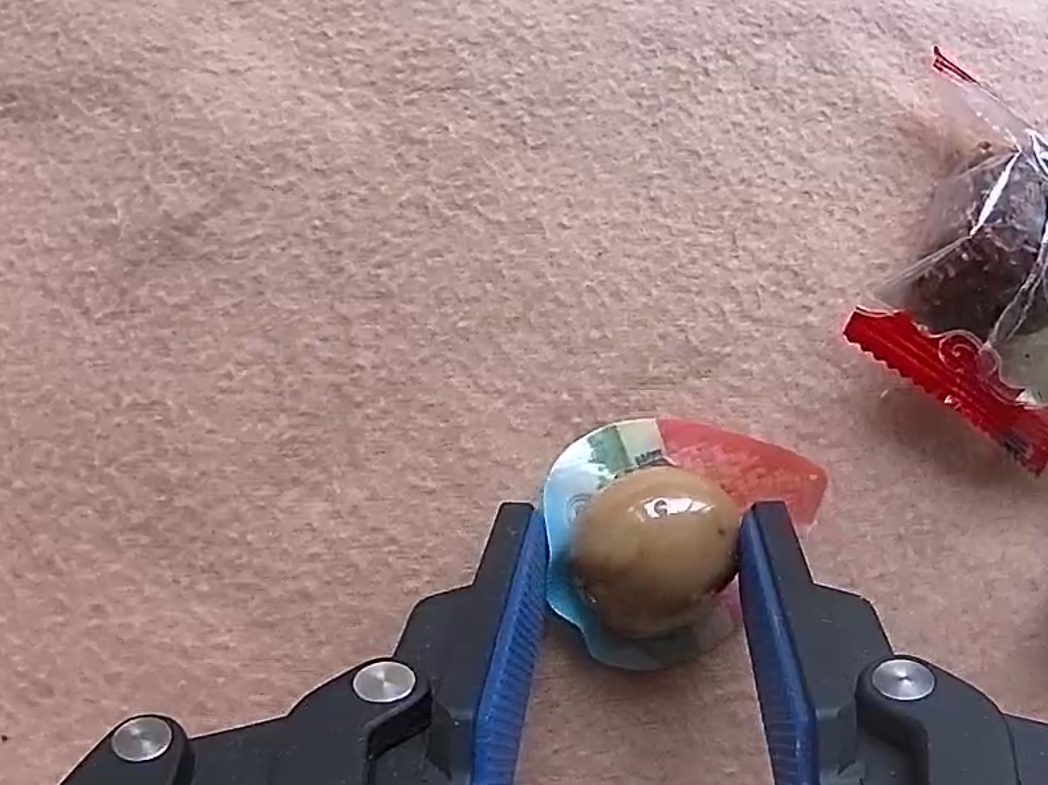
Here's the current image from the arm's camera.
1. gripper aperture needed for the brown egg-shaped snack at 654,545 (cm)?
Around 2.3 centimeters, I'd say.
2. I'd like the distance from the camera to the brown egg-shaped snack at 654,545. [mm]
Somewhere near 115 millimeters.
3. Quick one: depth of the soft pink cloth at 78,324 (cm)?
12.0 centimeters from the camera.
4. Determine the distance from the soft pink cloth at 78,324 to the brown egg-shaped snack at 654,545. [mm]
My estimate is 107 millimeters.
